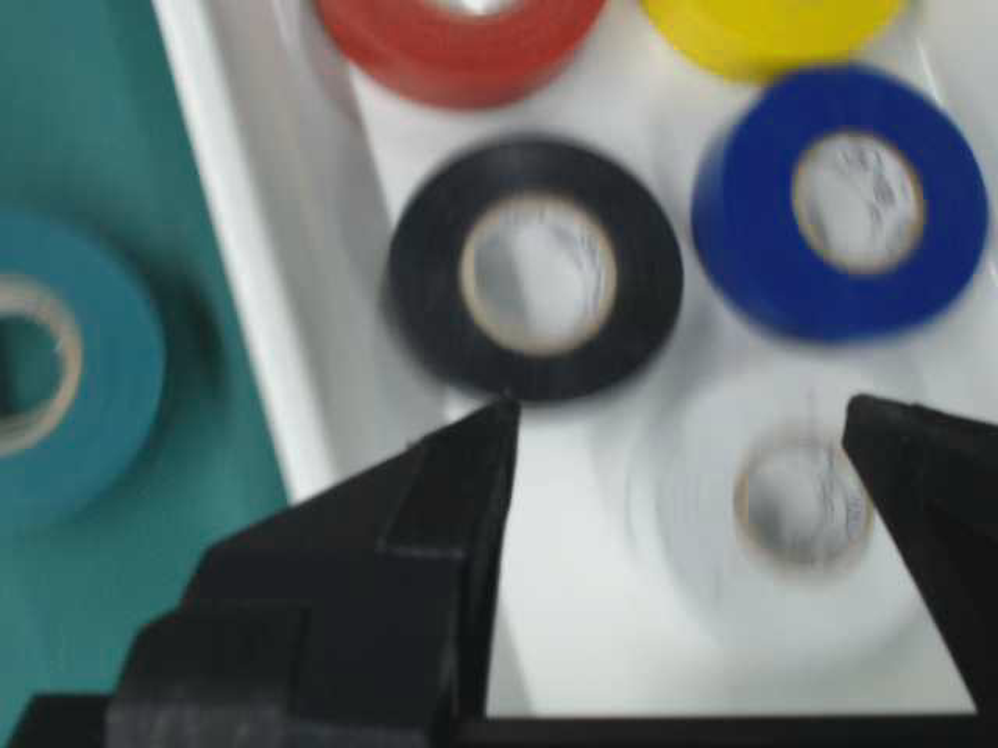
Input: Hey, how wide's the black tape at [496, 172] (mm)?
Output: 68 mm
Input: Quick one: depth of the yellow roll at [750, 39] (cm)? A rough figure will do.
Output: 25 cm
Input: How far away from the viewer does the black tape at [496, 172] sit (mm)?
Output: 234 mm
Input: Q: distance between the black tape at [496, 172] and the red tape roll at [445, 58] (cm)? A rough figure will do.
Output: 3 cm
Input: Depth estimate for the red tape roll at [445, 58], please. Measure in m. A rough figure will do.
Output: 0.24 m
